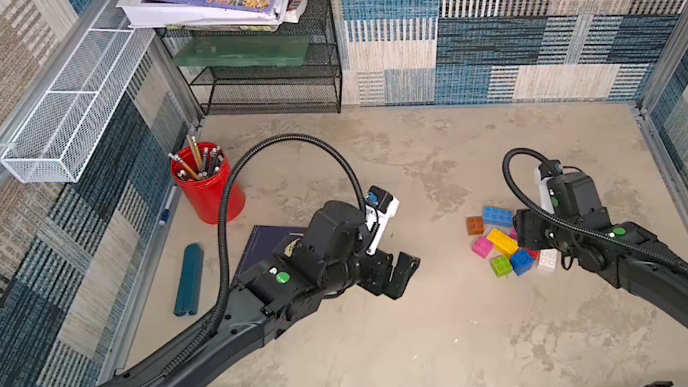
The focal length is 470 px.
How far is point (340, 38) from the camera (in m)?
1.11
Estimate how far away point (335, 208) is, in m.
0.61
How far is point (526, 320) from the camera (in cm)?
88.4
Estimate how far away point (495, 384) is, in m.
0.82
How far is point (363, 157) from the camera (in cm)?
113.3
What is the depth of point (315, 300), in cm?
56.9
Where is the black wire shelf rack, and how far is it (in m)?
(295, 64), 0.962 m
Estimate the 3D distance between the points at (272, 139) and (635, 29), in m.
0.91
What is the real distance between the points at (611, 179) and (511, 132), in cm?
25.9
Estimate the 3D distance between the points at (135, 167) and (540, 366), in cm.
89.9
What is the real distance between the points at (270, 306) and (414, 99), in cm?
81.7
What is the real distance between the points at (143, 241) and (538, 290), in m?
0.84
